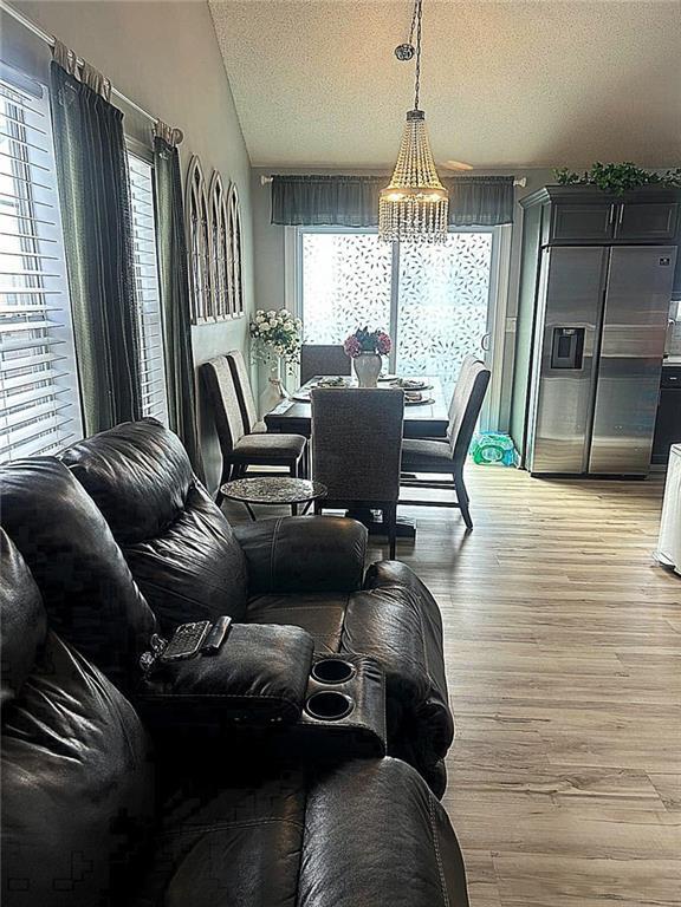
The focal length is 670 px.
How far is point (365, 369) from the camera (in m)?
4.125
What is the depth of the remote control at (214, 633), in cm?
158.0
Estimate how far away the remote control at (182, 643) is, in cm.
157.0
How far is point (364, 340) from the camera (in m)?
4.047
